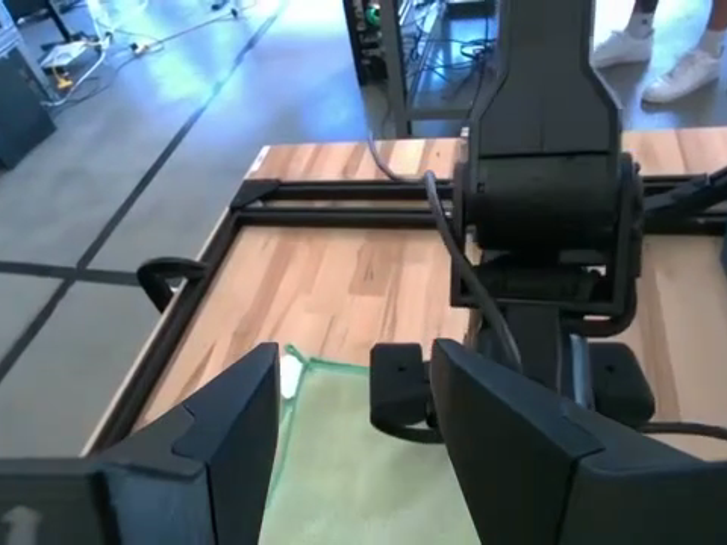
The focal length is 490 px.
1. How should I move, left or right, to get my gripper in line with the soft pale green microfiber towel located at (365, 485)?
right
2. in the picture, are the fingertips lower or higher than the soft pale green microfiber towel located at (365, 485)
higher
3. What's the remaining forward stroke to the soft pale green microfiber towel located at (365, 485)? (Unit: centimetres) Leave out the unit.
23.4
